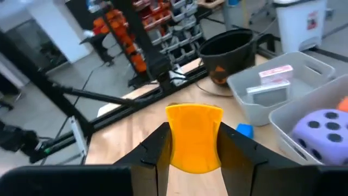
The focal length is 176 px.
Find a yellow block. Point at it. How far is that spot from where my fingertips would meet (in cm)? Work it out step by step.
Where the fingertips would meet: pixel (191, 129), depth ≈ 10.9 cm
Yellow block: pixel (193, 138), depth ≈ 9.2 cm
Forward = object depth - fingertip depth = 9.2 - 10.9 = -1.7 cm
Right of the fingertips ≈ 0.0 cm
Down from the fingertips ≈ 0.2 cm
Straight-line distance = √(forward² + right² + down²) = √((-1.7)² + 0.0² + 0.2²) = 1.7 cm
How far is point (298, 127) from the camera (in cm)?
29.4
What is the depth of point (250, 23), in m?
2.972
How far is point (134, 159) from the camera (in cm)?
6.1
